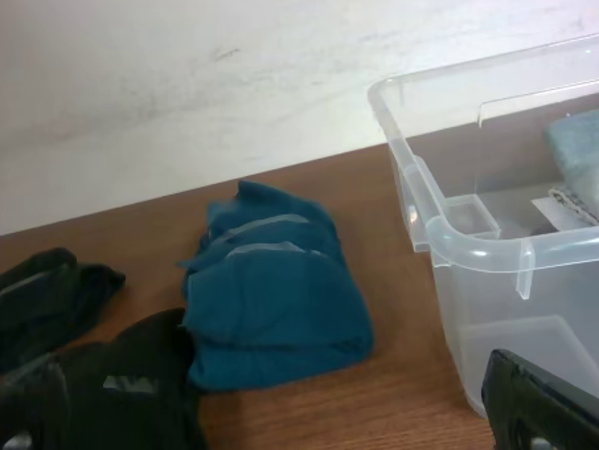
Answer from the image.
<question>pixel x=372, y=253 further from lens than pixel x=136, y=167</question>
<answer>No</answer>
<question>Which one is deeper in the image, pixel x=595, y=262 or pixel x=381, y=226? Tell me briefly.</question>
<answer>I think pixel x=381, y=226.</answer>
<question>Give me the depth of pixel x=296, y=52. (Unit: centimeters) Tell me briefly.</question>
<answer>I'd estimate 55.7 centimetres.</answer>
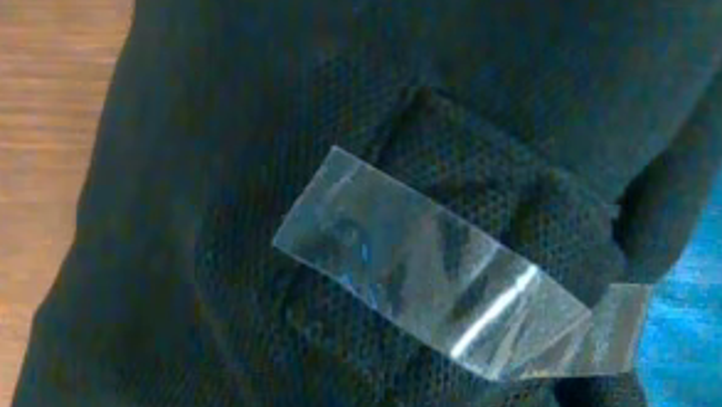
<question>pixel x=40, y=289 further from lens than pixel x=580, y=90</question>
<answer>Yes</answer>
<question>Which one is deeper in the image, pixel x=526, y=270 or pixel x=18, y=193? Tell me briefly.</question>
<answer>I think pixel x=18, y=193.</answer>
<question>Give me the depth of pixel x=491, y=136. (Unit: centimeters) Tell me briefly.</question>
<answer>I'd estimate 8.0 centimetres.</answer>
